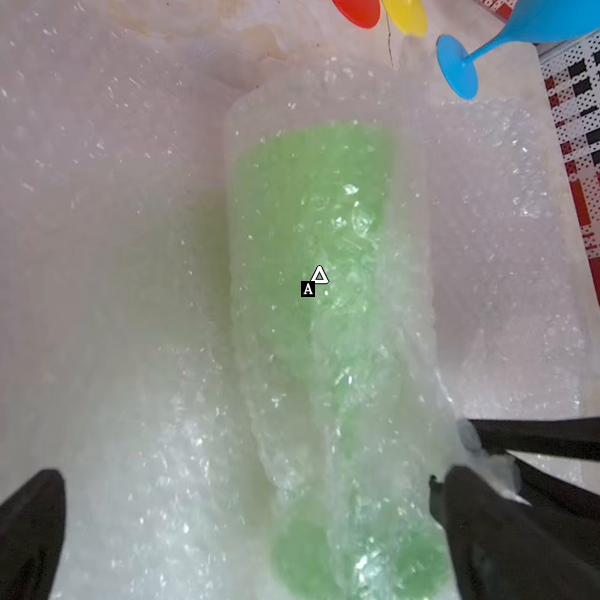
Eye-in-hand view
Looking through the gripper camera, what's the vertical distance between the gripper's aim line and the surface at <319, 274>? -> Should be 1 cm up.
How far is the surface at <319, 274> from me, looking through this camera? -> Looks like 16 cm.
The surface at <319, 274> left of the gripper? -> No.
